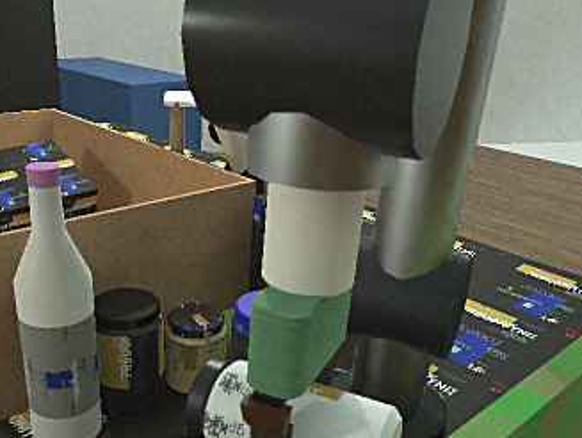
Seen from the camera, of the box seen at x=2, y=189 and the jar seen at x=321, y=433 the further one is the box.
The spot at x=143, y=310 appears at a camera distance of 26.6 inches.
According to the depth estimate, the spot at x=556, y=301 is 42.7 inches from the camera.
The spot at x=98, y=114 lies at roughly 109.7 inches from the camera.
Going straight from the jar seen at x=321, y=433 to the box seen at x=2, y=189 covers 30.1 inches.
